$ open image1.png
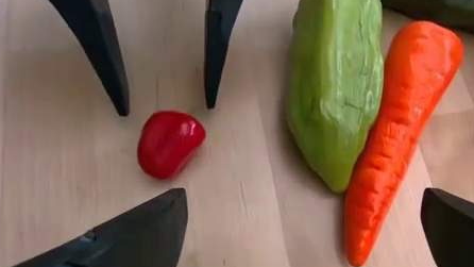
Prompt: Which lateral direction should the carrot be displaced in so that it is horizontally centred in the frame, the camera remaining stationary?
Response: left

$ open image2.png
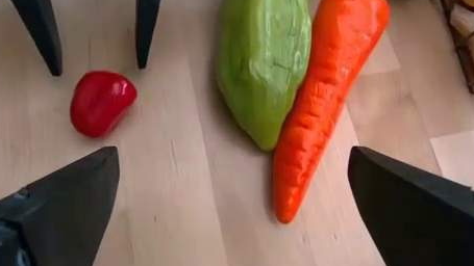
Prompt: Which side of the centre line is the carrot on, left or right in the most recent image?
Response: right

